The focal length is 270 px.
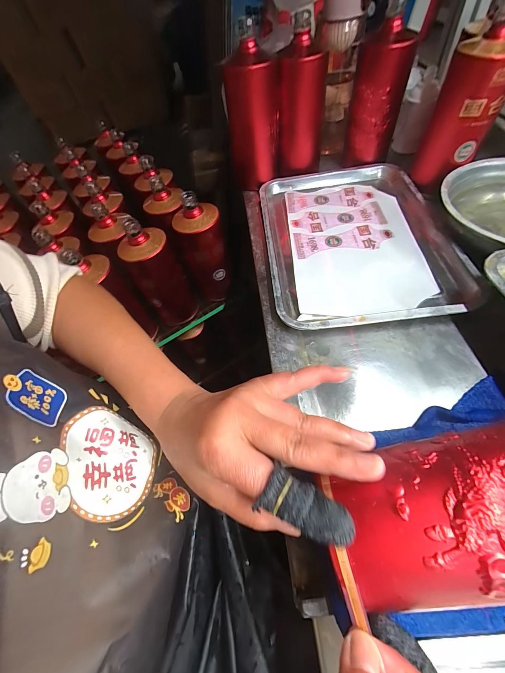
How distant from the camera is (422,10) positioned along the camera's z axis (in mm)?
564

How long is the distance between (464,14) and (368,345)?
1.808 ft

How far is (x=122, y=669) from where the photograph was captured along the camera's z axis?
0.467 ft

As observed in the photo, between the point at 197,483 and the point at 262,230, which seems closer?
the point at 197,483

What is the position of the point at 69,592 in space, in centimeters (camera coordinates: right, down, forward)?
(-9.9, 13.8, 14.5)

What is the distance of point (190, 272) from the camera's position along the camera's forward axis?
522 mm

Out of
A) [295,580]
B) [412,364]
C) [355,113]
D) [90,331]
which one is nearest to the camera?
[295,580]

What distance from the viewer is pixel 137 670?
15.2 cm

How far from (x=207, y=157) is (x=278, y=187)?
1.641ft

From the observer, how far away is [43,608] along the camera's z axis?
0.440ft

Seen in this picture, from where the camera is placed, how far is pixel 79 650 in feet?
0.415

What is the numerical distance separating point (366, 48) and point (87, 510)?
2.192 ft

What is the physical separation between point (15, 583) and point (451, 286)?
18.61 inches

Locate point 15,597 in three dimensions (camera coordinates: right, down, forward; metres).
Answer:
(-0.114, 0.126, 0.130)

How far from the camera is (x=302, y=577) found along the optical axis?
203 millimetres

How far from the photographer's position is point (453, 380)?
0.963 feet

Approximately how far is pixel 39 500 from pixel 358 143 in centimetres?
63.3

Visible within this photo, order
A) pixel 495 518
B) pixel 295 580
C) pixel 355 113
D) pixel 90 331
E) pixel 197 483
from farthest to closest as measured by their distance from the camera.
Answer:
1. pixel 355 113
2. pixel 90 331
3. pixel 295 580
4. pixel 197 483
5. pixel 495 518

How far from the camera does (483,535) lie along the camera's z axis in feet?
0.423

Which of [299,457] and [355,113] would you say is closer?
[299,457]

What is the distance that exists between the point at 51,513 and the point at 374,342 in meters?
0.331

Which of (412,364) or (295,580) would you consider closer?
(295,580)

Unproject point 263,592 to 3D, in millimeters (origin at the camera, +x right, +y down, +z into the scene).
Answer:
(11, 252, 264)
